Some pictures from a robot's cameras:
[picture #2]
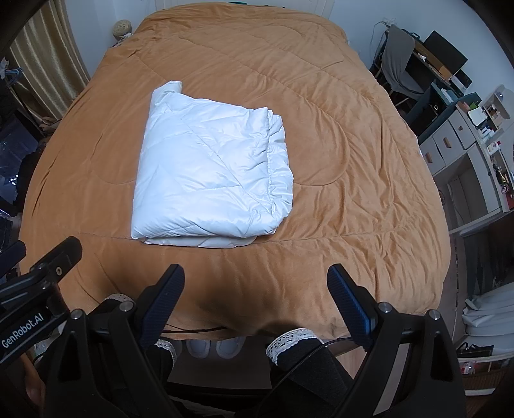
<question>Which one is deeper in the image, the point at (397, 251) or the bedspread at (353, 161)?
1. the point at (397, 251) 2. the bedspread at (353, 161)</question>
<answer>2. the bedspread at (353, 161)</answer>
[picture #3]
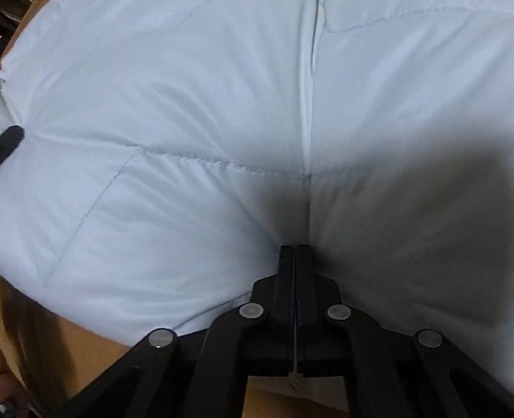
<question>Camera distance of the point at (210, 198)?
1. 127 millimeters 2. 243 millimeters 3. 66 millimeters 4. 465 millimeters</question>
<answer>1. 127 millimeters</answer>
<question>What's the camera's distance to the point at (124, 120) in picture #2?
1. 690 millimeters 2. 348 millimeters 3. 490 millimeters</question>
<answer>3. 490 millimeters</answer>
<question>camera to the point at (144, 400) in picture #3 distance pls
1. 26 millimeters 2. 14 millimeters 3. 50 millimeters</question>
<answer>3. 50 millimeters</answer>
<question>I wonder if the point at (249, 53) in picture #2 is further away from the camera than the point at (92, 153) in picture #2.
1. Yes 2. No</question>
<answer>1. Yes</answer>
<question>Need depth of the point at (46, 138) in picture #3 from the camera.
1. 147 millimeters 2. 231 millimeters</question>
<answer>1. 147 millimeters</answer>
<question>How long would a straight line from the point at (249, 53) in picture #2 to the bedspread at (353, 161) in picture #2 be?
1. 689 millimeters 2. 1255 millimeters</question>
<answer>1. 689 millimeters</answer>
